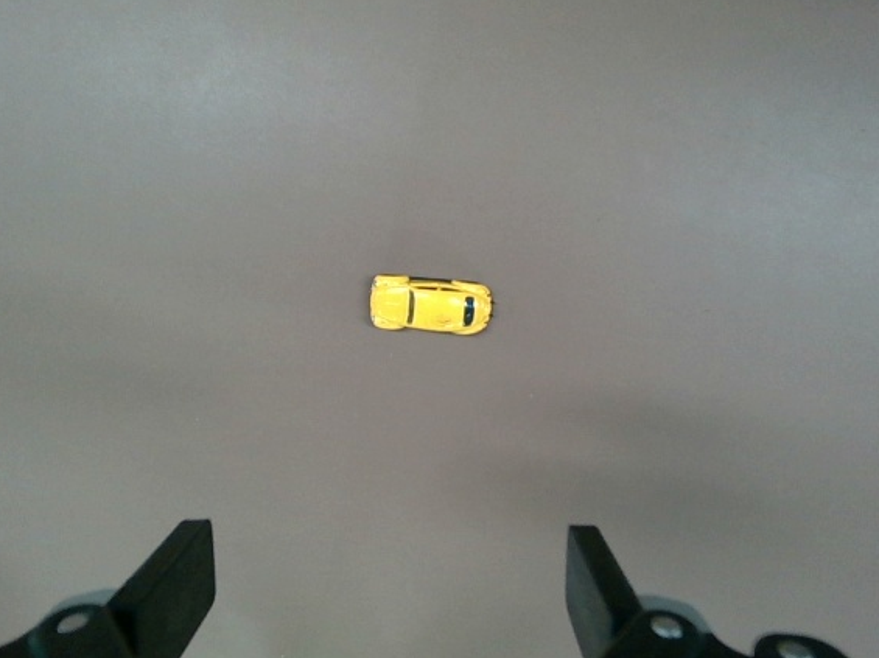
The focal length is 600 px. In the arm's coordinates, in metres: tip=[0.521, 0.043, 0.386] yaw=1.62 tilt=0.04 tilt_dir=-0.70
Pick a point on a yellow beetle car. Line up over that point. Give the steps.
Yellow beetle car: pixel (453, 307)
Where the gripper would land: (429, 327)
Gap right in the image ~ 0.021 m
Gap up in the image ~ 0.018 m
Image right, in the arm's axes = (cos(yaw), sin(yaw)) = (cos(1.62), sin(1.62)) = (-0.049, 0.999)
Image up, in the arm's axes = (-sin(yaw), cos(yaw)) = (-0.999, -0.049)
Move = gap right * image right + gap up * image up = 0.021 * (-0.049, 0.999) + 0.018 * (-0.999, -0.049) = (-0.019, 0.020) m
Goal = tip + move = (0.521, 0.043) + (-0.019, 0.020) = (0.502, 0.063) m
Length of the move = sqrt((-0.019)**2 + 0.020**2) = 0.028 m
Lined up to begin with (within 0.02 m)? 0.028 >= 0.02, so no
